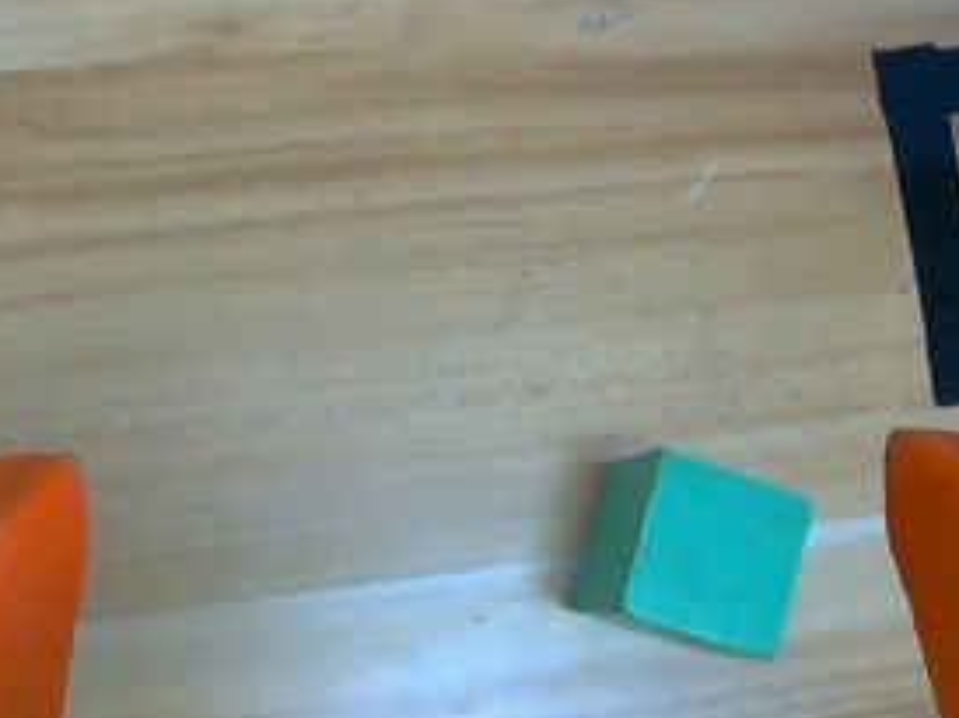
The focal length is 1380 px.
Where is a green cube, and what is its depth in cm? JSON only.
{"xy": [691, 555], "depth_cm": 32.0}
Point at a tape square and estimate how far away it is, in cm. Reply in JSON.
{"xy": [932, 236], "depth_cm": 38.7}
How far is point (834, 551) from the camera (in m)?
0.369
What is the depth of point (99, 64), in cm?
35.2
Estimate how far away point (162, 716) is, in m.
0.333
